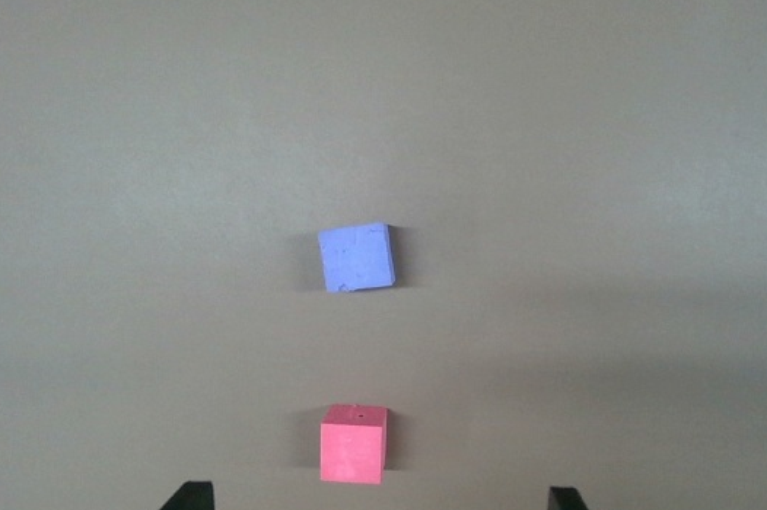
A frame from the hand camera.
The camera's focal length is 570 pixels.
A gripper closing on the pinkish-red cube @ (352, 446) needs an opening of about 6.7 cm.
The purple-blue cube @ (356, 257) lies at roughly 52.4 cm from the camera.
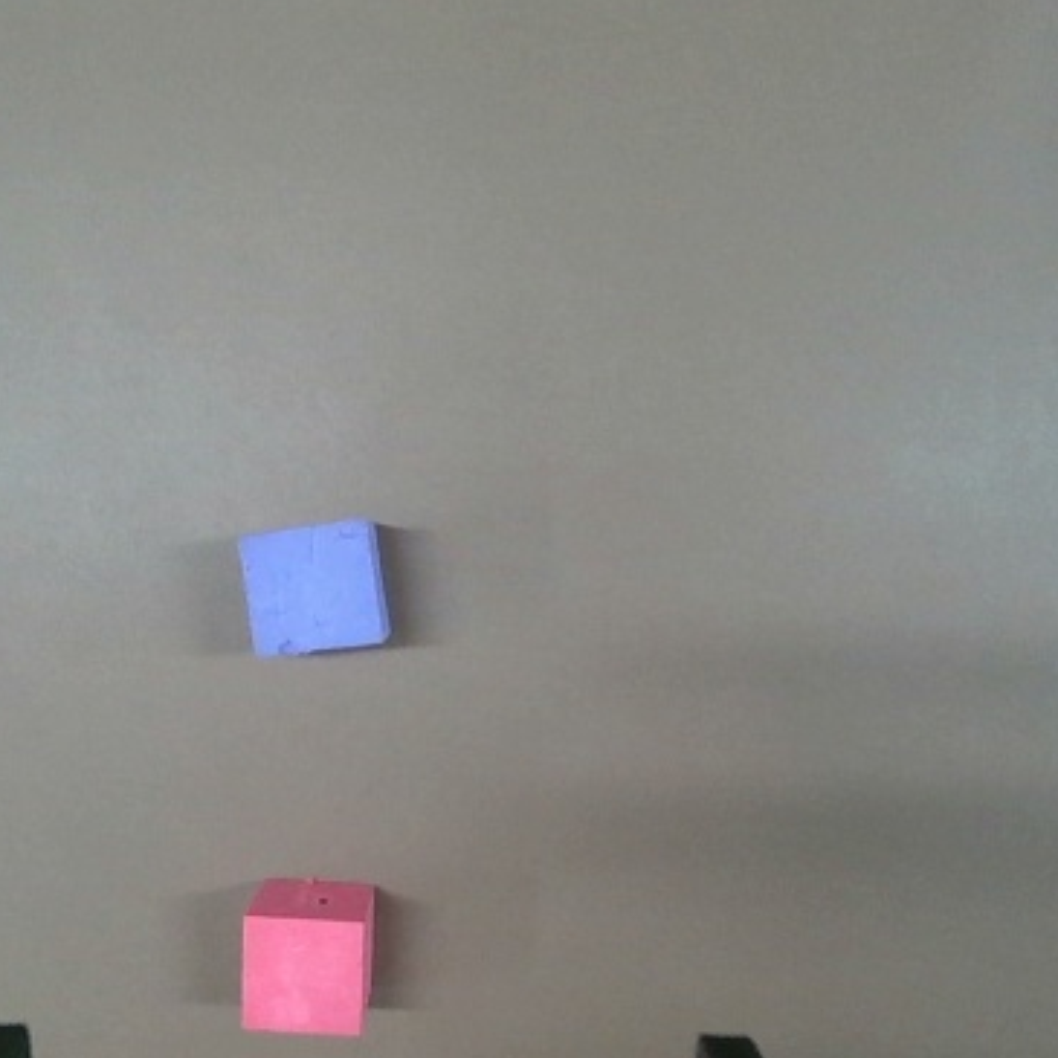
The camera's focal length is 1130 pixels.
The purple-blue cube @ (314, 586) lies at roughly 52.9 cm from the camera.
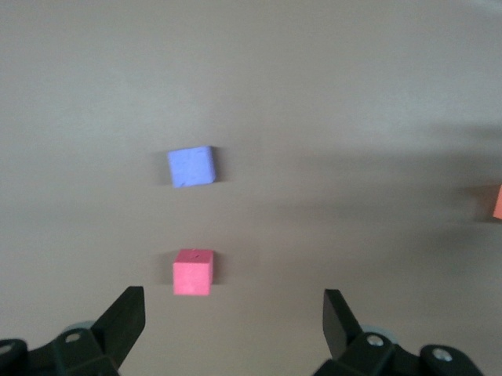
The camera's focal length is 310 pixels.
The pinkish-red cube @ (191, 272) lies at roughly 51.4 cm from the camera.
